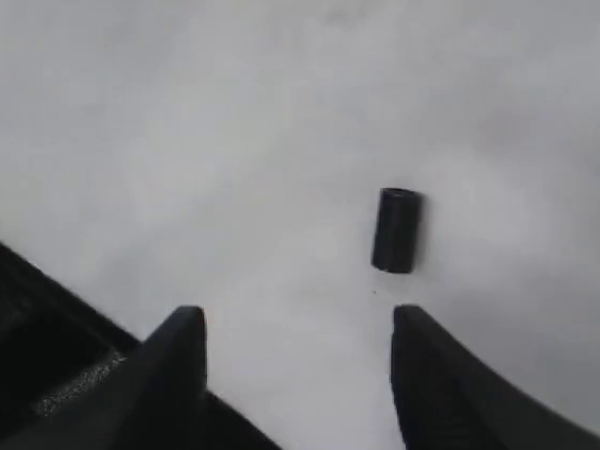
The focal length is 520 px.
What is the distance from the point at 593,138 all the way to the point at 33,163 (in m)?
0.27

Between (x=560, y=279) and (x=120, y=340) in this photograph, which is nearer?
(x=560, y=279)

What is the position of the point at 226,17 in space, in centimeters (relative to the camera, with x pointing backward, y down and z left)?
(-23.6, -9.6, 3.4)

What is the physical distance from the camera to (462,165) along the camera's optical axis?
8.75 inches

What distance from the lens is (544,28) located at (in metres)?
0.21

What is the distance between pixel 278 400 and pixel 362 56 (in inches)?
6.70

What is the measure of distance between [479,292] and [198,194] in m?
0.14

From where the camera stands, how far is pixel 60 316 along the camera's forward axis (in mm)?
288

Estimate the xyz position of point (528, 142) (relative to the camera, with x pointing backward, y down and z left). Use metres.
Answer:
(-0.215, -0.034, -0.094)

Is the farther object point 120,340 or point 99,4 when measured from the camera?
point 120,340

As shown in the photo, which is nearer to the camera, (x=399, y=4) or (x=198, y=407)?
(x=198, y=407)

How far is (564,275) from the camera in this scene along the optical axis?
22.0 cm

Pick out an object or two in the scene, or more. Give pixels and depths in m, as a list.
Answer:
- single black sleeve (395, 229): 0.224 m

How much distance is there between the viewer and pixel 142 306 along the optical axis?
27.4 cm

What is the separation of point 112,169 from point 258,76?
0.296ft

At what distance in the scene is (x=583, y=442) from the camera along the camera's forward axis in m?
0.07

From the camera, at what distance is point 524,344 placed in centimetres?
22.9

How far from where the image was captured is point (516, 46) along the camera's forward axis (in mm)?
209
